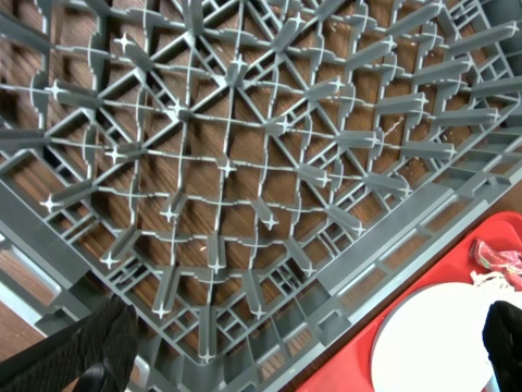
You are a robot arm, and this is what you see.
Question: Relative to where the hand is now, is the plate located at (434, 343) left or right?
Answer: right

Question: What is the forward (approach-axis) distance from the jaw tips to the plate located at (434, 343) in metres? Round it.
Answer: 0.24

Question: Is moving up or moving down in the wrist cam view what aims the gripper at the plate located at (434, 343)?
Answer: down

